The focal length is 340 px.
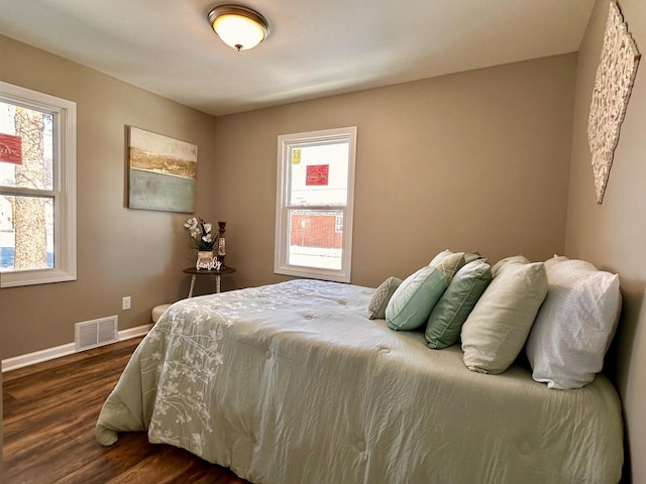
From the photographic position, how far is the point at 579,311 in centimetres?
110

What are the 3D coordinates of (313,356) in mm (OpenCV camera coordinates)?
(-40, 484, 1446)

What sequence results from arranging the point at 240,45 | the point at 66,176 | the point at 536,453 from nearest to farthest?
the point at 536,453 → the point at 240,45 → the point at 66,176

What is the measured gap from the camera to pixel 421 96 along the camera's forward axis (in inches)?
117

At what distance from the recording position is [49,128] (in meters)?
2.82

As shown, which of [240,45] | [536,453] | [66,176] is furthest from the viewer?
[66,176]

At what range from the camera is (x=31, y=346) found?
2.75 metres

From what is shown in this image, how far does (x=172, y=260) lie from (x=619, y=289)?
3.78 m

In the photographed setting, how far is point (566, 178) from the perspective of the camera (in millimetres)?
2479

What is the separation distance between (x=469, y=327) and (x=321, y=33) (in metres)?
2.10

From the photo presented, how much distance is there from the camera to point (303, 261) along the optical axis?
3.70 metres

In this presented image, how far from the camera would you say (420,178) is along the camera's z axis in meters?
2.99

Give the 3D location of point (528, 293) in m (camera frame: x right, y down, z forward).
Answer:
(0.72, 0.18, 1.20)

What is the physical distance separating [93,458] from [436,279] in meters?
1.90

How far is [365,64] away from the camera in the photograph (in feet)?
8.98

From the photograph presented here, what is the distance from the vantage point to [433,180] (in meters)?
2.93

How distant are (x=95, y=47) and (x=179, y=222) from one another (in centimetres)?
177

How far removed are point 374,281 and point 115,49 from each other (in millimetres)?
2855

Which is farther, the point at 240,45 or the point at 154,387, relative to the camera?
the point at 240,45

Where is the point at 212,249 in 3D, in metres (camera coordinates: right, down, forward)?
(-1.25, 0.09, 3.87)

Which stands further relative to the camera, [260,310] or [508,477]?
[260,310]

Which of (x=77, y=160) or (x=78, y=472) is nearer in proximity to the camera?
(x=78, y=472)

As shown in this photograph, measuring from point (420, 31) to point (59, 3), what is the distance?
226 centimetres
